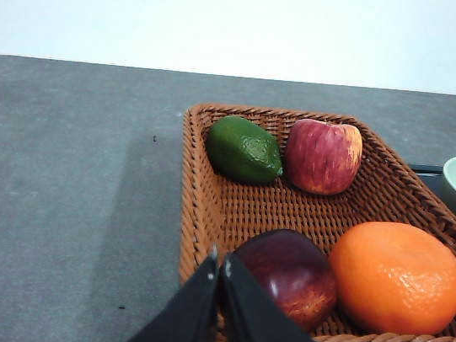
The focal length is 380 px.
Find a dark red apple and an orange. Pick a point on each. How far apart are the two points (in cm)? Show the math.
Dark red apple: at (287, 264), depth ≈ 20.6 cm
Orange: at (399, 279), depth ≈ 21.2 cm
Difference in the image plane ≈ 6.4 cm
Depth difference = 21.2 − 20.6 = 0.6 cm
Total distance = √(difference in the image plane² + depth difference²) = √(6.4² + 0.6²) = 6.4 cm
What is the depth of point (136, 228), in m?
0.321
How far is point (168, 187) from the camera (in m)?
0.379
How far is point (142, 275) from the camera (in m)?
0.279
